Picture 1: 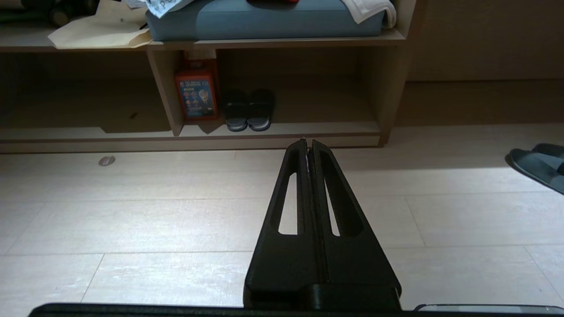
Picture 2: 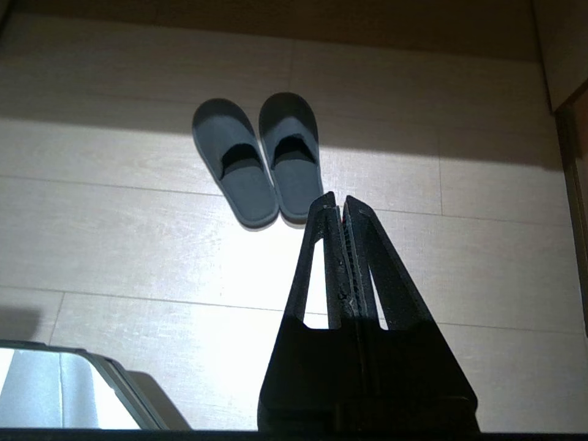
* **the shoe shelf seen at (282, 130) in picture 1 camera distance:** 44.1 inches
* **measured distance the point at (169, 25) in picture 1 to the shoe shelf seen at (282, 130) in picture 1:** 20.3 inches
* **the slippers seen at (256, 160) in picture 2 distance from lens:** 28.5 inches
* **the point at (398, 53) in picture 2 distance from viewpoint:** 33.3 inches
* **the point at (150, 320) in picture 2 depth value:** 25.4 inches
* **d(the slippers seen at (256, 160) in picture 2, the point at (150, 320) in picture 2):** 12.9 inches
